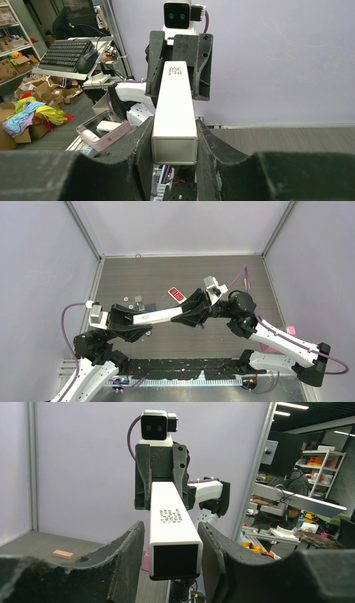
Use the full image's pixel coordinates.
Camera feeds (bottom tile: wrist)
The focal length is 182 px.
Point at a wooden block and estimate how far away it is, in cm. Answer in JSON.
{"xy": [63, 554], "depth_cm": 74.1}
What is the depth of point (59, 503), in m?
0.902
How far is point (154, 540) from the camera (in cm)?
9.4
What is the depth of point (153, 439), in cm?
30.2
